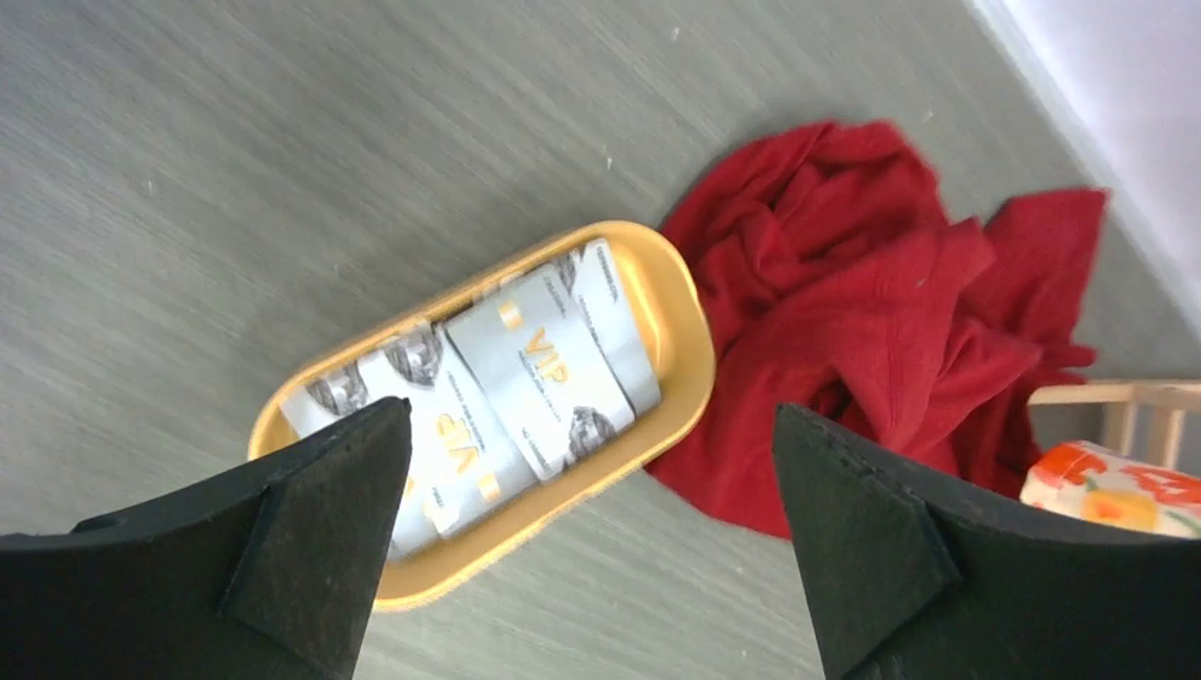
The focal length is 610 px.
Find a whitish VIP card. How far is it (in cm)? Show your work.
Position in the image: (523, 343)
Opposite edges: (493, 404), (594, 341)
Apparent size = sqrt((594 - 493)^2 + (404 - 341)^2) = 119 px
Real size ≈ 5.3 cm
Distance from the camera = focal length * real size / apparent size = 610 * 5.3 / 119 = 27.2 cm
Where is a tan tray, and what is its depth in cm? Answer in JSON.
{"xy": [422, 577], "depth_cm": 24.4}
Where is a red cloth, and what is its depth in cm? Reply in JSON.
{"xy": [894, 315], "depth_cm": 25.3}
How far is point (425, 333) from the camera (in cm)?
25.5
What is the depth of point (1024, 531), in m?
0.071
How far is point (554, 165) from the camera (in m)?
0.282
